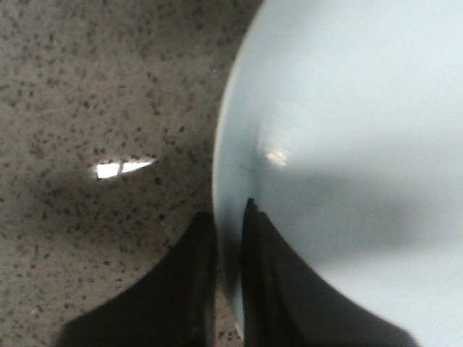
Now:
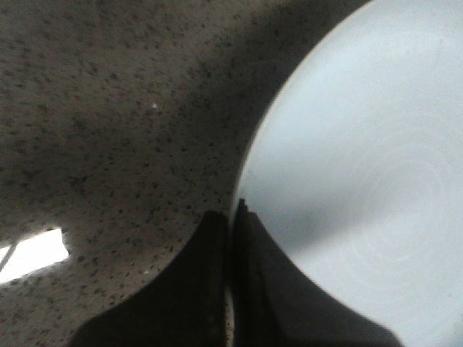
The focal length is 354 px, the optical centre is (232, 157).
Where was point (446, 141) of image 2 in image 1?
out of view
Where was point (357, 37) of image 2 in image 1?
out of view
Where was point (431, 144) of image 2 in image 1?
out of view
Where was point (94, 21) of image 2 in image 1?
out of view
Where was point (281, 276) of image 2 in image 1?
on the gripper
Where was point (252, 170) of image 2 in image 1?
moved
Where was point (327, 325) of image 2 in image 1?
on the gripper
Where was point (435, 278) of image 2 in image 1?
out of view
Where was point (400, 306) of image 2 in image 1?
out of view
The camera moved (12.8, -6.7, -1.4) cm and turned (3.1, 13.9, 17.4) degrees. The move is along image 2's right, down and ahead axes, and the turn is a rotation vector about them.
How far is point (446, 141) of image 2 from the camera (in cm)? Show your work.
Same point in image 1: out of view, so can't triangulate
Depth ≈ 16.4 cm
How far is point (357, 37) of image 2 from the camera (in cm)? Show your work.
Same point in image 1: out of view, so can't triangulate
Depth ≈ 13.5 cm
